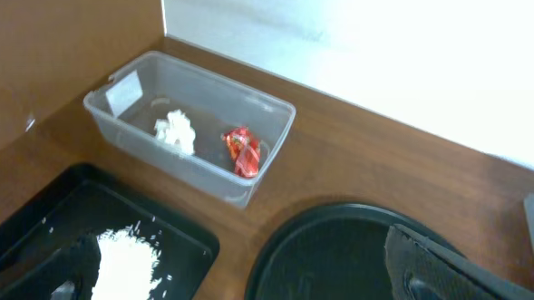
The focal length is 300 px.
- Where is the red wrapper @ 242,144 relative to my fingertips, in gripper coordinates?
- left 0.5 centimeters, then down 17.2 centimeters, then forward 40.0 centimeters
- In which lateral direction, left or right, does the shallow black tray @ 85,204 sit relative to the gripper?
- left
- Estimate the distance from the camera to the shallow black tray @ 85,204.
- about 45.0 centimeters
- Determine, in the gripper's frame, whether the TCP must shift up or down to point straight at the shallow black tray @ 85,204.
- down
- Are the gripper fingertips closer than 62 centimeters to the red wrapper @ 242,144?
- yes
